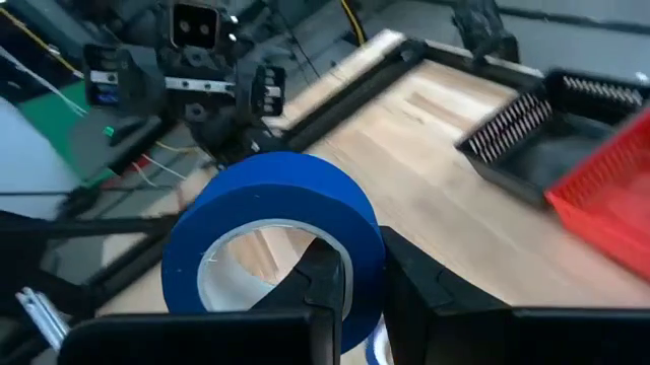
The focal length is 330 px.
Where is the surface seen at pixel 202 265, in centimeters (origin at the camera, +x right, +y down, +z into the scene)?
(-3.5, 2.2, 8.9)

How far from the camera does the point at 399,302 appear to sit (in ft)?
0.252

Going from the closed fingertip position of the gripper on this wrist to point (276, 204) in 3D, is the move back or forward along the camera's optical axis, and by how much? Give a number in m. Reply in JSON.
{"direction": "back", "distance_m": 0.027}

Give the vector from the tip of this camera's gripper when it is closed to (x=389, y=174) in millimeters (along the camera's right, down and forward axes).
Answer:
(71, -29, 354)

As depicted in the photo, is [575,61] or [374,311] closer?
[374,311]

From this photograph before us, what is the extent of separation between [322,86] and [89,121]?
0.980 meters

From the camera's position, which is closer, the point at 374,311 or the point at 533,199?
the point at 374,311

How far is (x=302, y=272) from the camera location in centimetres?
7.4

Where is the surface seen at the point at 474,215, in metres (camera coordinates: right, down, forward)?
(0.161, 0.037, 0.368)

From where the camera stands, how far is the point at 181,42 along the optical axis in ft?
1.067

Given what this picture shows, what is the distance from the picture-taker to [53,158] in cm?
264.6

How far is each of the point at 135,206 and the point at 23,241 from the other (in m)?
2.321

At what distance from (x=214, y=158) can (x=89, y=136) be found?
0.798m

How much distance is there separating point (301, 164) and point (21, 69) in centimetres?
323.8

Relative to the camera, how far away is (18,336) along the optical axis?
57.7 centimetres

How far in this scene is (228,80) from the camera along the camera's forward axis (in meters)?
0.340

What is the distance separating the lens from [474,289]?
0.066 m

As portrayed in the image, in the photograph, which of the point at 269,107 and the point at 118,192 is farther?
the point at 118,192

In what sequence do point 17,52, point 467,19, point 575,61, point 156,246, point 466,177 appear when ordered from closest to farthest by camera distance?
point 466,177, point 156,246, point 467,19, point 575,61, point 17,52

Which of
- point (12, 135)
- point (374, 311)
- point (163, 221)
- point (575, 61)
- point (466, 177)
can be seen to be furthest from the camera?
point (12, 135)

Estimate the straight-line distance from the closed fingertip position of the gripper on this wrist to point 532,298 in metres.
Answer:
0.264

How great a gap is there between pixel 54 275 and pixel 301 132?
45.7cm

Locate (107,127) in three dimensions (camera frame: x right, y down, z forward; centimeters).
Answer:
(-70.5, -17.4, 102.3)

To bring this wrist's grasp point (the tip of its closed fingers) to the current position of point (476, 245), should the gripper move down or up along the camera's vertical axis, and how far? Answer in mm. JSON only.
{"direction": "down", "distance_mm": 48}

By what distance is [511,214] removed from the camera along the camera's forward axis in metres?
0.350

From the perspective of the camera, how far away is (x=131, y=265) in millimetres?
580

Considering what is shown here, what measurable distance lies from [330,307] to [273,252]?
0.420 metres
